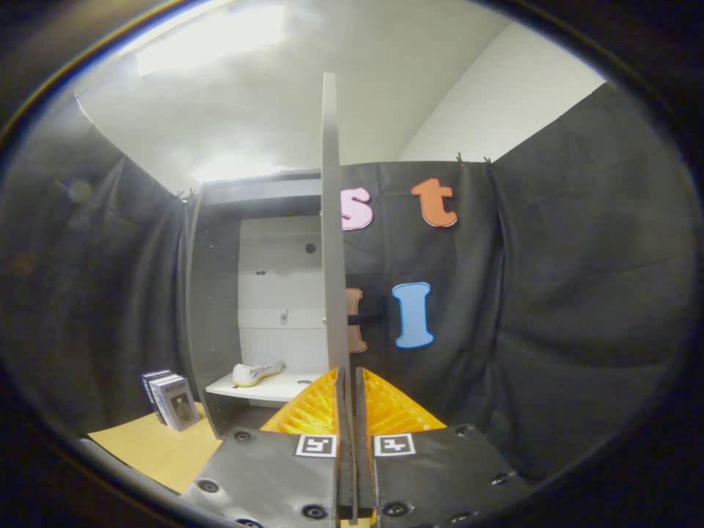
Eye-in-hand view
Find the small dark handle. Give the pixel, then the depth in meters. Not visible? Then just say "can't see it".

[367, 318], 0.953 metres

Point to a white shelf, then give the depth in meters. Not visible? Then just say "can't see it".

[265, 386], 0.498 metres

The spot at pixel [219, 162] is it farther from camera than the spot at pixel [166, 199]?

Yes.

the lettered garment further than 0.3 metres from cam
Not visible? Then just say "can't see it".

can't see it

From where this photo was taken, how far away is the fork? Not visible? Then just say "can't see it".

can't see it

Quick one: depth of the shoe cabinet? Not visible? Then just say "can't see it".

0.573 metres.

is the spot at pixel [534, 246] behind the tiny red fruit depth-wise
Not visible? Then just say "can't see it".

can't see it

